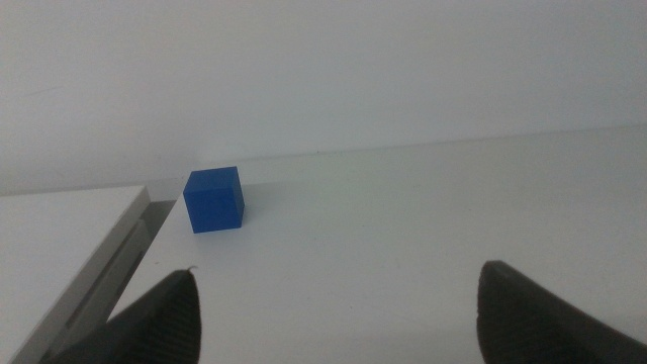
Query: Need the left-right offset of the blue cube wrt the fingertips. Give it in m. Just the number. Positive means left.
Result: 0.114
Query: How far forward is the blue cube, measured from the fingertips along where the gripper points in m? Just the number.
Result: 0.330
